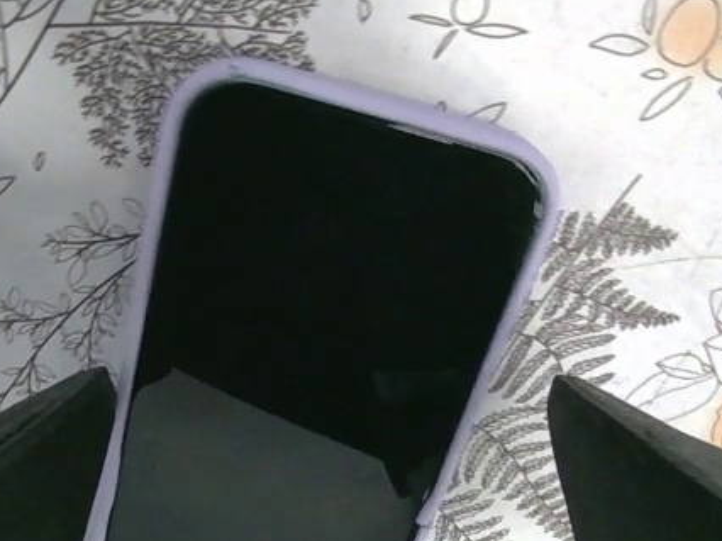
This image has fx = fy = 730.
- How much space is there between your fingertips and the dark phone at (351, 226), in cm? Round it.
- roughly 3 cm
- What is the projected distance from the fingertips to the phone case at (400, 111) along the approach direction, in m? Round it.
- roughly 0.03 m
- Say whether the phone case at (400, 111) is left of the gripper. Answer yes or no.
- no
